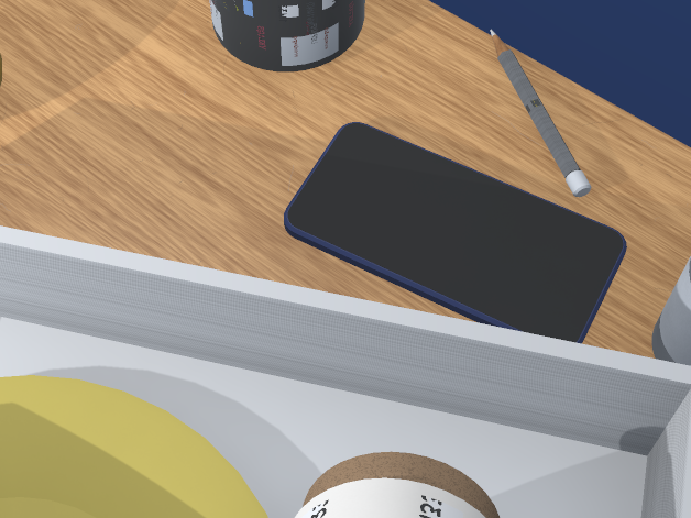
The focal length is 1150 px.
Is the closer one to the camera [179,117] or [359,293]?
[359,293]

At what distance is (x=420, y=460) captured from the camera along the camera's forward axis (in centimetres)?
41.6

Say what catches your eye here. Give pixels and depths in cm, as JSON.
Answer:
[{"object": "pencil", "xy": [541, 119], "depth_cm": 57.4}, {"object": "phone", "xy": [456, 234], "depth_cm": 54.0}]

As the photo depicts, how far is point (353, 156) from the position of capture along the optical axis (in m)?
0.56

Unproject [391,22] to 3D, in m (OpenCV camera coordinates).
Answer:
(0.024, -0.126, 0.618)

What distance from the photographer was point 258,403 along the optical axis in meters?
0.50

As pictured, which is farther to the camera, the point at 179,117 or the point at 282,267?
the point at 179,117

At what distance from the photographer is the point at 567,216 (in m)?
0.55

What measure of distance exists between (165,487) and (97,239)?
5.38 inches

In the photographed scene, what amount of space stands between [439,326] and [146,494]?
0.14 meters

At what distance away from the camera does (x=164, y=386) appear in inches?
19.87

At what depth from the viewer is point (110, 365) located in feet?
1.67

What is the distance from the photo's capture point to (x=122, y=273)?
1.498 feet

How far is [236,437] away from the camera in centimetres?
49.3

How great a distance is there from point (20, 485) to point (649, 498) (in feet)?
0.84

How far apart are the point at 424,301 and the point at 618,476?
0.376 feet

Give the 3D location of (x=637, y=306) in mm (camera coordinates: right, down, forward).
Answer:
(133, 22, 531)
